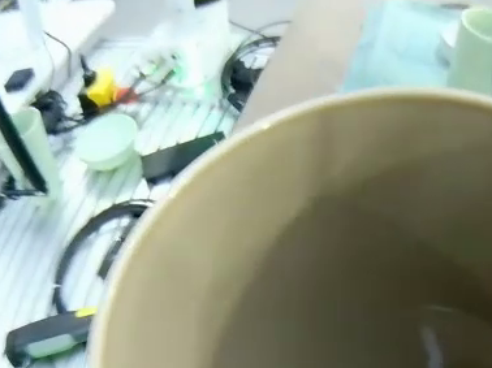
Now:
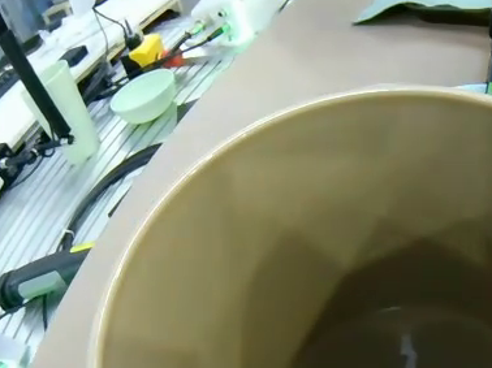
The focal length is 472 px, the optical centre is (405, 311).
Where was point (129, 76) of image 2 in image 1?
[85, 113]
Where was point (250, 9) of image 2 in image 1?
[203, 55]
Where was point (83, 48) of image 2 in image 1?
[30, 71]
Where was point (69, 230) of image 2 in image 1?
[57, 284]
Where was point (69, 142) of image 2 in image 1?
[45, 195]
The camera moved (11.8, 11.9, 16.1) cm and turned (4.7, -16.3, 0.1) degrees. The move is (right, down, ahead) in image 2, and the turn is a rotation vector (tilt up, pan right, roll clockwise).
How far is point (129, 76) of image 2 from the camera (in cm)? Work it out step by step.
Same point in image 1: (85, 113)
Lens distortion: too large to triangulate
Depth by eye: about 65.3 cm
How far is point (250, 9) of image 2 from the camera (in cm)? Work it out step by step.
Same point in image 1: (203, 55)
Lens distortion: too large to triangulate
Depth by eye: about 67.0 cm
